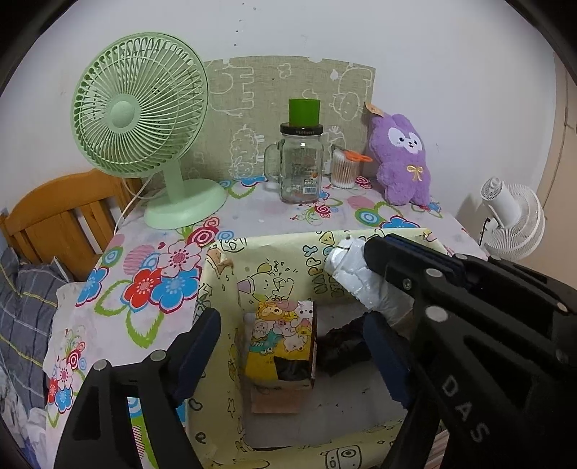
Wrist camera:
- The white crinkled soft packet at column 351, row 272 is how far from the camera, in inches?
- Roughly 5 inches from the viewpoint.
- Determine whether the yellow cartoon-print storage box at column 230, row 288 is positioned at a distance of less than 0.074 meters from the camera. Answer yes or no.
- No
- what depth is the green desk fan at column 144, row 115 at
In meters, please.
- About 0.18 meters.
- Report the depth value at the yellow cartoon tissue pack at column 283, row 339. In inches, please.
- Roughly 6 inches.
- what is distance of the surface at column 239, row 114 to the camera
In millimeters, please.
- About 394 millimeters.
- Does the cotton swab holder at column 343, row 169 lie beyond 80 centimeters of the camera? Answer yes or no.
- No
